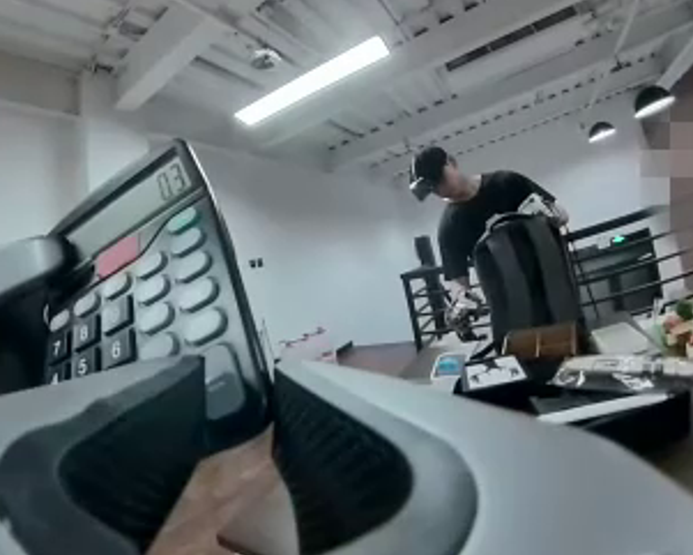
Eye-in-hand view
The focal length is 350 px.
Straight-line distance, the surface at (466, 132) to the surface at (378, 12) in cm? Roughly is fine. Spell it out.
Four hundred one centimetres
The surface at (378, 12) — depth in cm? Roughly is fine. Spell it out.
Two hundred thirty-one centimetres
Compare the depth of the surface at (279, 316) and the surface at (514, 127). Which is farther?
The surface at (514, 127)
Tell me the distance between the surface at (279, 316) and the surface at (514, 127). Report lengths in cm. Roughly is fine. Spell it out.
Four hundred ninety centimetres
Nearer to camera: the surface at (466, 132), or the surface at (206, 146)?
The surface at (206, 146)
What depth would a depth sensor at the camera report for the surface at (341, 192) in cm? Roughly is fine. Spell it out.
Five hundred thirty-six centimetres
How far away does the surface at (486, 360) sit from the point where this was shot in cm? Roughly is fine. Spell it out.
Ninety-six centimetres
